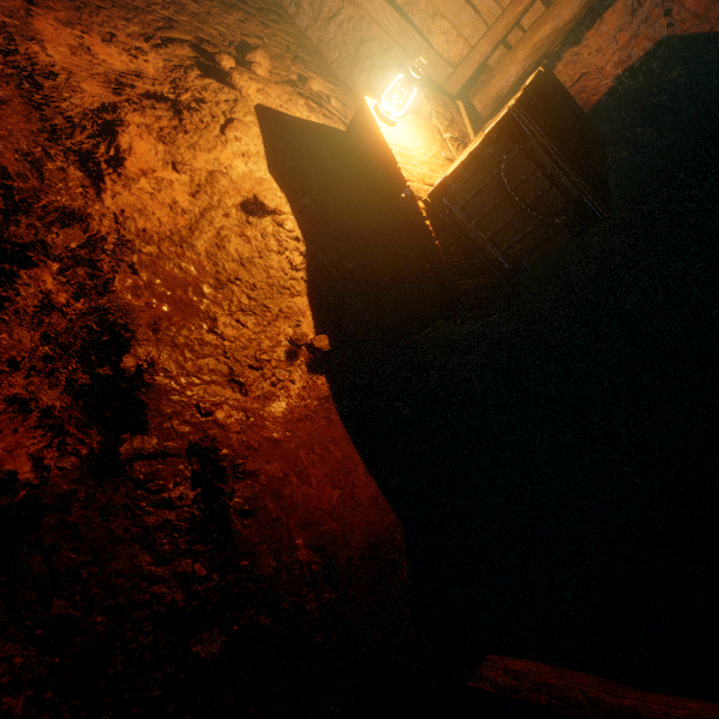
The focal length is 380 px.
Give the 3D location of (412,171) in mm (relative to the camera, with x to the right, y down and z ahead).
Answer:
(439, -1556, 3131)

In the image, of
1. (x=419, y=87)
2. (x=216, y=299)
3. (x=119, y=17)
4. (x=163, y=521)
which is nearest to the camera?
(x=163, y=521)

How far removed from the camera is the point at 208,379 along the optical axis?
8.33 feet

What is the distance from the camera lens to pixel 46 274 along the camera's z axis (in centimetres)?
227

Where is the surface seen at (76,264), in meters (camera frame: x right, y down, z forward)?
(-1.72, -0.58, 2.37)

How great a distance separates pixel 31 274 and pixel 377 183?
2.52 metres

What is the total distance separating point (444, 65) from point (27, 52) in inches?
167

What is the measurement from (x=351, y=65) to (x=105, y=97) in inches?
133

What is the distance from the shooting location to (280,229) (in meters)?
3.23

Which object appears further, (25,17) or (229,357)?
(25,17)

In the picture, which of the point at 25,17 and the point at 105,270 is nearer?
the point at 105,270

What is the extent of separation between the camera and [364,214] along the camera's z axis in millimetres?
3478

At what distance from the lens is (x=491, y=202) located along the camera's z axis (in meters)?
2.81

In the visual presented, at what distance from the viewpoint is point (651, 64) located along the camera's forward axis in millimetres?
4492

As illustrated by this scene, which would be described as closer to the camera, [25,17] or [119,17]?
[25,17]

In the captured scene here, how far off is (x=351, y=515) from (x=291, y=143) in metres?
3.46

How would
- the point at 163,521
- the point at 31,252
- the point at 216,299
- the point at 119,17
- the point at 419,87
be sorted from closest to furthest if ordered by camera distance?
1. the point at 163,521
2. the point at 31,252
3. the point at 216,299
4. the point at 419,87
5. the point at 119,17

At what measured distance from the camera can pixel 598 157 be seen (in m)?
3.09

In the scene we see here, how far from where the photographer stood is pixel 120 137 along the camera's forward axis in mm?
2859

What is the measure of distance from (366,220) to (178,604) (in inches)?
120

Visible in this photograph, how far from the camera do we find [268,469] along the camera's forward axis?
2.45 meters

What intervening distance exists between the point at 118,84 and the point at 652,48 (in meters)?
5.76

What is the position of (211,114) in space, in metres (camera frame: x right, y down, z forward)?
(-1.30, -2.16, 3.38)
